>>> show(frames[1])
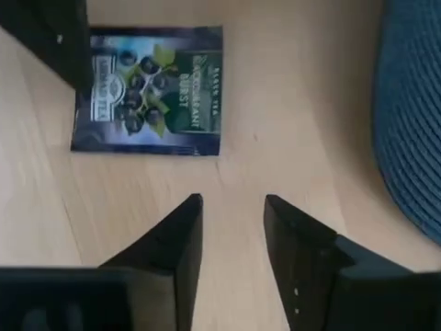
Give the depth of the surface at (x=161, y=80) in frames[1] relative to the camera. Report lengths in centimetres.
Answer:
15.5 cm
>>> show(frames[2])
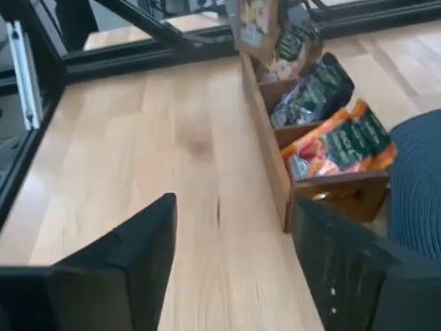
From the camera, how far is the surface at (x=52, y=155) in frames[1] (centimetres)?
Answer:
15.0 cm
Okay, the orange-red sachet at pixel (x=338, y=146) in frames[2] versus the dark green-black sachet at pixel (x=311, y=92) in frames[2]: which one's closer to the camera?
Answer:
the orange-red sachet
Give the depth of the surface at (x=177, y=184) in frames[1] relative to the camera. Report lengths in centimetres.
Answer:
15.6 cm
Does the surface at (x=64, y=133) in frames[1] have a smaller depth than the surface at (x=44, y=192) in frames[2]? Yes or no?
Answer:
yes
